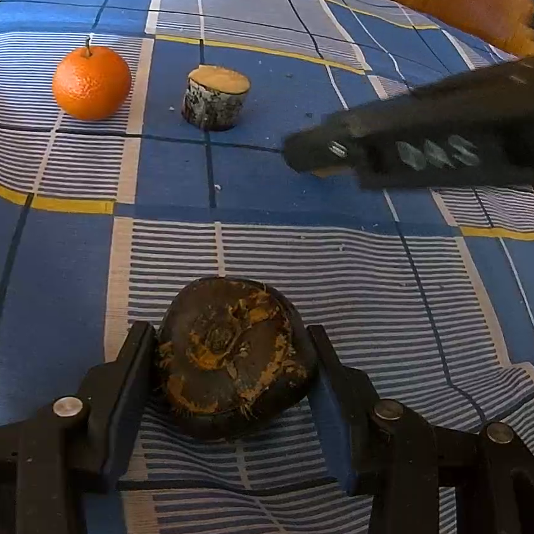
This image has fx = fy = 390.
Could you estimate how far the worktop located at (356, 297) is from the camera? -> It's roughly 154 mm from the lens.
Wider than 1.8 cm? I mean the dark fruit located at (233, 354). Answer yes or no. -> yes
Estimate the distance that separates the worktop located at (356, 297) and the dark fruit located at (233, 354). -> Estimated: 79 mm.
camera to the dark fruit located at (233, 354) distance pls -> Around 95 mm.
